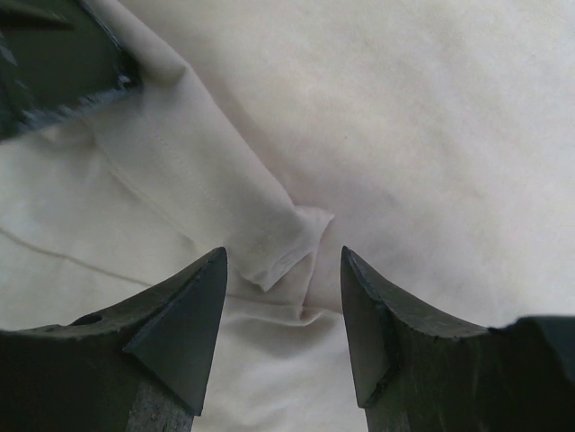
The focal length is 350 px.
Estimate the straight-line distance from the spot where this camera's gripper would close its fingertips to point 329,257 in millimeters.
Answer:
32

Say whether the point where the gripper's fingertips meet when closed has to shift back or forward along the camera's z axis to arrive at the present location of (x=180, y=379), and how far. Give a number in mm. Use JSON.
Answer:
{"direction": "back", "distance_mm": 57}

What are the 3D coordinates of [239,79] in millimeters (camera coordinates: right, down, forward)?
(-25, -60, 158)

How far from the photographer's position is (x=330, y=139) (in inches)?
6.51

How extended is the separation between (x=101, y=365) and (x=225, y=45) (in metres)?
0.141

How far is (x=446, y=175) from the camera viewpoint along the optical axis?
0.565 ft

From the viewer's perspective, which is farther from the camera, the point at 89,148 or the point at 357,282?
the point at 89,148

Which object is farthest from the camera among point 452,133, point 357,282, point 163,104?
point 452,133

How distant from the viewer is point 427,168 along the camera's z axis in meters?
0.171

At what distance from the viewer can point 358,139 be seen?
166mm

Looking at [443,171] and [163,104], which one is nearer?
[163,104]

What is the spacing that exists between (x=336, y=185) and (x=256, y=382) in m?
0.106

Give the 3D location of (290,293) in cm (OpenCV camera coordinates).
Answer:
(-0.2, 3.9, 17.2)

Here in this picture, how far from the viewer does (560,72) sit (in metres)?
0.171

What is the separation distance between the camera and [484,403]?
42 millimetres

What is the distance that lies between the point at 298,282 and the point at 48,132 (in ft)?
0.432

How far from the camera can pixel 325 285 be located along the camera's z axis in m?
0.174

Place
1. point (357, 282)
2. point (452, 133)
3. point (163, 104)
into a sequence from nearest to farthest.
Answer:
point (357, 282)
point (163, 104)
point (452, 133)

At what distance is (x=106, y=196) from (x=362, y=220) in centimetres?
12.0

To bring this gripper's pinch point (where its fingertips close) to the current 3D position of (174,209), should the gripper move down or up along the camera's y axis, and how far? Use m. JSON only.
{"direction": "up", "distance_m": 0.021}

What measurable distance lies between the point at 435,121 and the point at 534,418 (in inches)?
6.12

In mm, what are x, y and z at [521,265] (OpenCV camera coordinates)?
(118, 26, 182)

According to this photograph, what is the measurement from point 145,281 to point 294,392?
0.093m

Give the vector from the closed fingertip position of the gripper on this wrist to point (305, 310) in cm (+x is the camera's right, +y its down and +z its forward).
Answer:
(1.0, 2.9, 2.6)

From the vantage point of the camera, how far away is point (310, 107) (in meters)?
0.163

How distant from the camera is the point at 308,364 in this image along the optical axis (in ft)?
0.588

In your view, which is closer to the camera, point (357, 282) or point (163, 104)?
point (357, 282)
